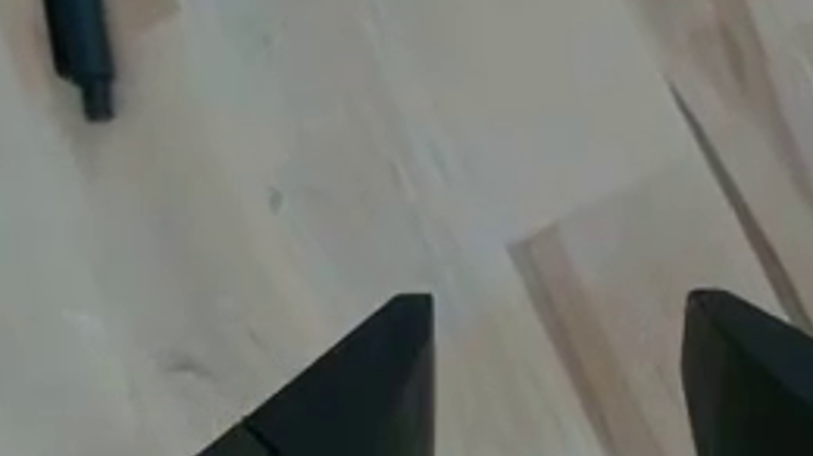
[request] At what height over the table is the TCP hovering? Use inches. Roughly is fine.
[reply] 4 inches.
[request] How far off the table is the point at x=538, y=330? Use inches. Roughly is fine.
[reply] 0 inches.
